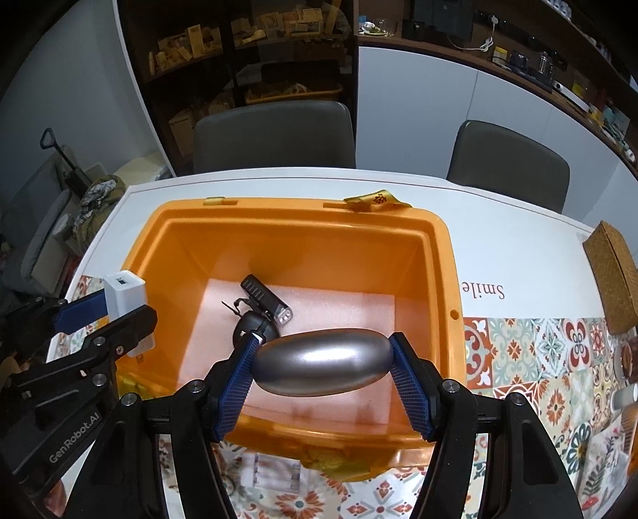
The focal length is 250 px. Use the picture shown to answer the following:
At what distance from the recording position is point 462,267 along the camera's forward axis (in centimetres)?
33.5

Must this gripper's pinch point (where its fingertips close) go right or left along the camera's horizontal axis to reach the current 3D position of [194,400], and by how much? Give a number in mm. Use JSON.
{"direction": "left", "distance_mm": 43}

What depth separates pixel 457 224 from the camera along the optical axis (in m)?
0.381

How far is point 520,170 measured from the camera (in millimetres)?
390

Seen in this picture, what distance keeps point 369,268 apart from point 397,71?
684 mm

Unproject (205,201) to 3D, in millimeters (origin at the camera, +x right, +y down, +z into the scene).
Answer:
(-117, -74, 218)

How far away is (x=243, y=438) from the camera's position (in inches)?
4.49

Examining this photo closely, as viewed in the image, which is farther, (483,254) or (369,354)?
(483,254)

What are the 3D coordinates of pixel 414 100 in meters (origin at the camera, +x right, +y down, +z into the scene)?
(0.294, -0.559, 0.602)

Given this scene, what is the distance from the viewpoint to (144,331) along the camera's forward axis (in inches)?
4.60

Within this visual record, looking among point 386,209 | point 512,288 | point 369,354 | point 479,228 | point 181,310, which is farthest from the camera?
point 479,228

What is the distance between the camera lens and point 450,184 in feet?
1.427

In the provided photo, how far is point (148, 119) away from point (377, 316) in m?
1.144

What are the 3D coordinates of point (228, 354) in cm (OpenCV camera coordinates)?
(-11.4, 9.6, 27.3)

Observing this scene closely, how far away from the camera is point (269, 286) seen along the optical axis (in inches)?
12.39

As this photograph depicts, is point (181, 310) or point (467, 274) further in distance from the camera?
point (467, 274)

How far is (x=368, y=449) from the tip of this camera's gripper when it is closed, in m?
0.067

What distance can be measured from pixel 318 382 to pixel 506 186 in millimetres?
592

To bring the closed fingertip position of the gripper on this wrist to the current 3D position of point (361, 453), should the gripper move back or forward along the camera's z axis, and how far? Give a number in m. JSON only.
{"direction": "back", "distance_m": 0.023}

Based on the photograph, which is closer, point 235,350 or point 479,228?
point 235,350

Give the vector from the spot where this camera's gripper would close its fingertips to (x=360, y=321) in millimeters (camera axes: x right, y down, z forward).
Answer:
(44, 19, 157)

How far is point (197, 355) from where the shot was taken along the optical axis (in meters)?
0.271

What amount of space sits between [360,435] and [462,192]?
19.01 inches

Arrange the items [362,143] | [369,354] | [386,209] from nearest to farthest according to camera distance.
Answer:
[369,354], [386,209], [362,143]

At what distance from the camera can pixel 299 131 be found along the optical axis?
0.461m

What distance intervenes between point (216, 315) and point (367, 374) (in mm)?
260

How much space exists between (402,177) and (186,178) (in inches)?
19.41
